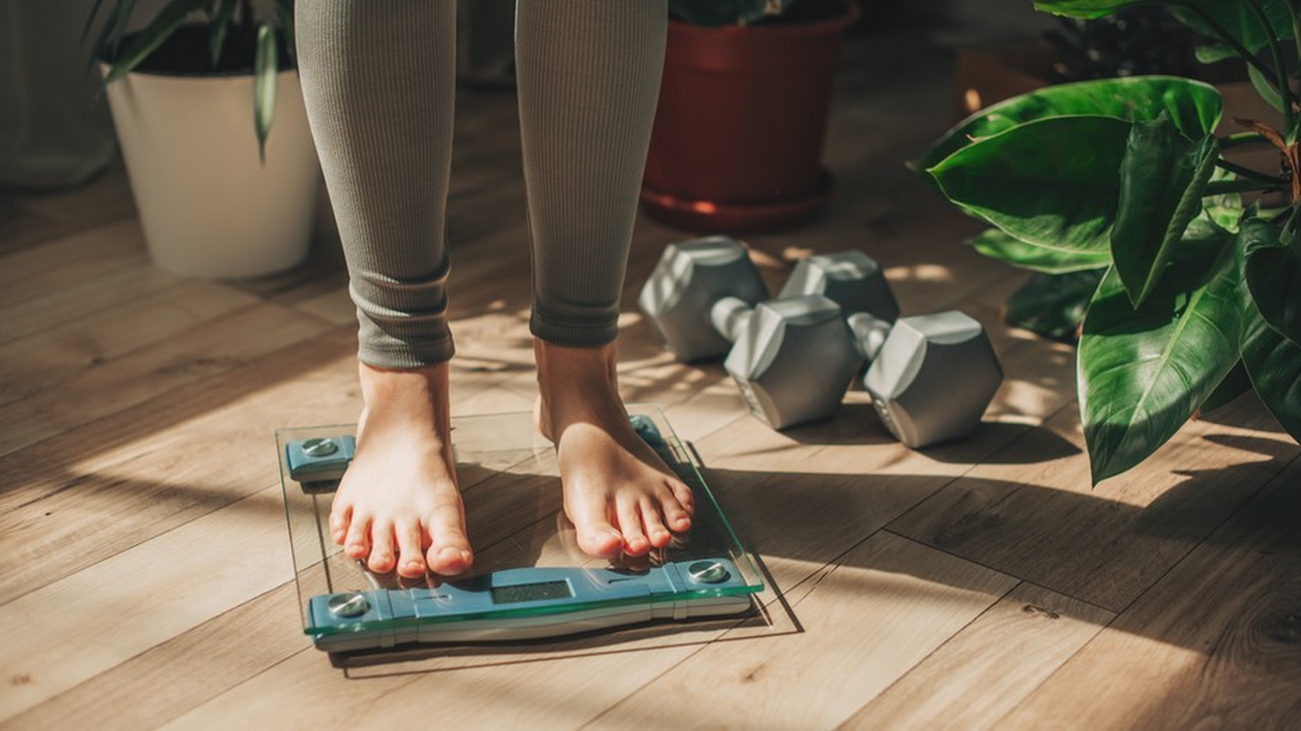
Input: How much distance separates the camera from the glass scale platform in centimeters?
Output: 132 cm
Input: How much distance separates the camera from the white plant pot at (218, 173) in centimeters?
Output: 172 cm
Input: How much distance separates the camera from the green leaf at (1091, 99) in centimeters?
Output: 145 cm
